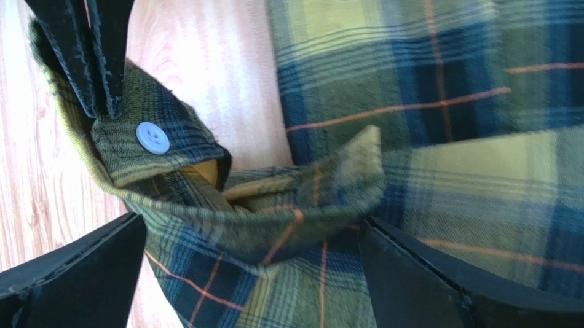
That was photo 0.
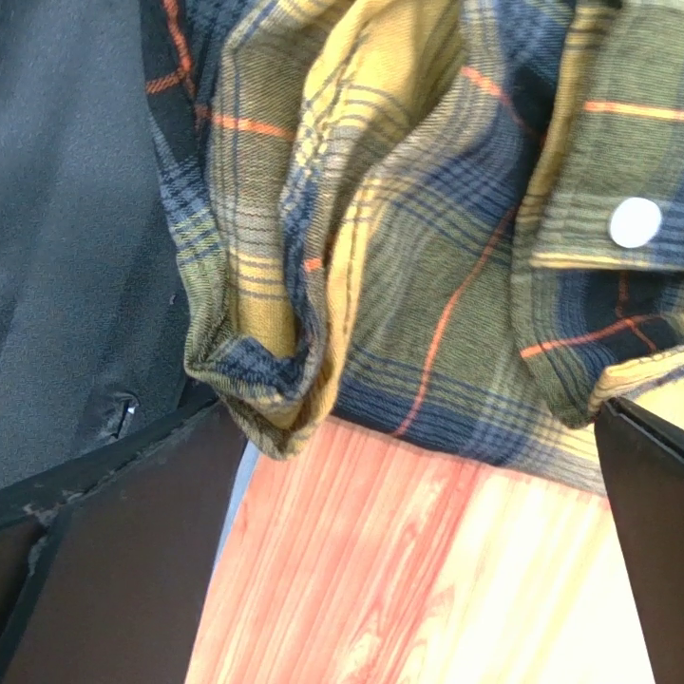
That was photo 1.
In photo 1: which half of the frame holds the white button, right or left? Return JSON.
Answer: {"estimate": "right"}
